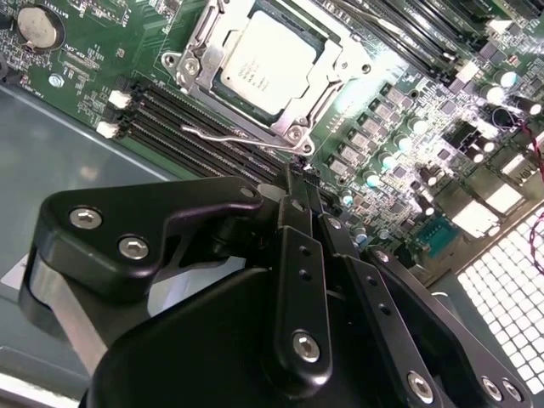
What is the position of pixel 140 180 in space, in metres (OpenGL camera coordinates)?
(-0.082, 0.014, -0.212)

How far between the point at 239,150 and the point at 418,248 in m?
0.145

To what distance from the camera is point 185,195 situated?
3.80 inches

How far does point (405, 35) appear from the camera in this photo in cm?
17.5

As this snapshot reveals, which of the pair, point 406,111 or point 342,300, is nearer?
point 342,300

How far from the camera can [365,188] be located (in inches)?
8.71

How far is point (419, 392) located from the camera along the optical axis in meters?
0.064

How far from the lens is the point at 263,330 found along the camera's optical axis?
0.231 ft

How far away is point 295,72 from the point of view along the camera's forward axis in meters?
0.181

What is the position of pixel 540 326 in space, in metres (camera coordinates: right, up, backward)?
(0.124, -0.058, -0.154)

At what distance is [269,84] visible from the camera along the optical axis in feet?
0.605

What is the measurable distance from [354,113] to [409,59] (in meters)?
0.040

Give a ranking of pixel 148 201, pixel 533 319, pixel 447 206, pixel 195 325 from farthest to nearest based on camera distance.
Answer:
pixel 447 206
pixel 533 319
pixel 148 201
pixel 195 325

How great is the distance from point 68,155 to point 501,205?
0.263m

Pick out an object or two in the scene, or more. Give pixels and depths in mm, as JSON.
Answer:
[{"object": "green circuit board", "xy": [103, 76], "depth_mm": 194}]

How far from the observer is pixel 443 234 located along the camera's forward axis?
0.223 meters

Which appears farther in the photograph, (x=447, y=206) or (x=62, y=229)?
(x=447, y=206)

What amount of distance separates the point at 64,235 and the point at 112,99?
13.8cm
